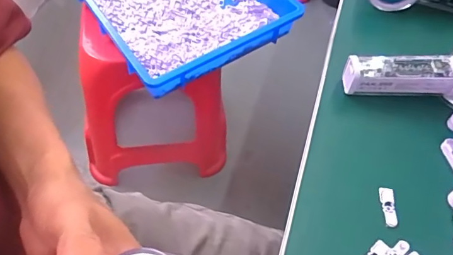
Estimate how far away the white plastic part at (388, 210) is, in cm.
35.1
